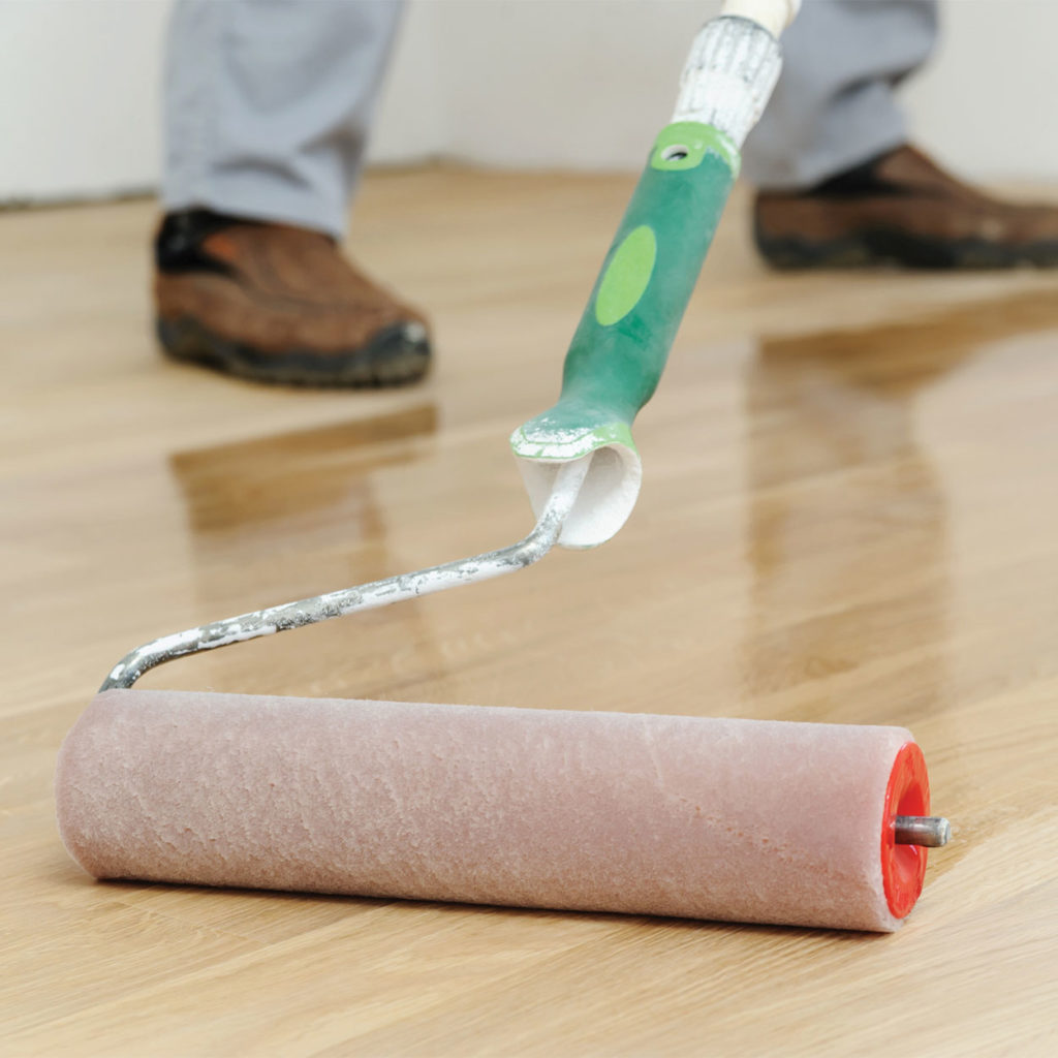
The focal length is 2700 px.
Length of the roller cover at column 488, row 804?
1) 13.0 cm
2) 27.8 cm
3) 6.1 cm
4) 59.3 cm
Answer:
2
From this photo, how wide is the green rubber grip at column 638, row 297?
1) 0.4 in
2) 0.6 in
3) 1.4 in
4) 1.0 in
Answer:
3
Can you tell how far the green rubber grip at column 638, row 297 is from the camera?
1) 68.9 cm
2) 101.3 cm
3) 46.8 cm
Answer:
2
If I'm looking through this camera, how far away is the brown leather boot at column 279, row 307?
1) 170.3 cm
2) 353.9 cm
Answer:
1
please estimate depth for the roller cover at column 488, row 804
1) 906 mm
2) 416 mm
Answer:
1
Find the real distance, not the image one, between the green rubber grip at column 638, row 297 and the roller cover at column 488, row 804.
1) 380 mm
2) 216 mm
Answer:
2
